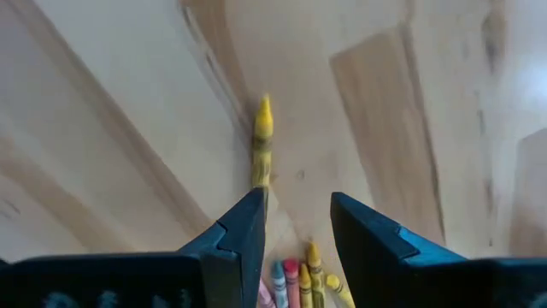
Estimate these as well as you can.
1. For this photo, is pixel [420, 107] or pixel [376, 199] closer to the camera? Use a full sentence.
Comparing how far pixel [420, 107] and pixel [376, 199] are from the camera, the nearer is pixel [420, 107].
2. What's the distance between pixel [161, 192] and pixel [420, 107]? Use a full sentence.
The segment joining pixel [161, 192] and pixel [420, 107] has a length of 14.1 centimetres.
3. I'm checking: pixel [119, 13] further than 20 centimetres from the camera? (yes/no)
no
4. Which sits closer to the camera, pixel [176, 224] or pixel [267, 125], in this frame? Use a full sentence.
The nearer to the camera, of pixel [176, 224] and pixel [267, 125], is pixel [267, 125].
5. Estimate the camera's range to pixel [67, 83]. Use a full sentence.
Pixel [67, 83] lies at roughly 10.6 centimetres from the camera.
6. Can you estimate how far pixel [67, 83] is from pixel [267, 125]? Use a full sentence.
A straight line from pixel [267, 125] to pixel [67, 83] would be 8.0 centimetres long.
7. distance from camera to pixel [161, 192]? Use a full sentence.
From the lens, pixel [161, 192] is about 13.7 centimetres away.
8. Please give distance of pixel [119, 13] from pixel [176, 224]. Use a full sentence.
A string stretched from pixel [119, 13] to pixel [176, 224] would measure 10.2 centimetres.
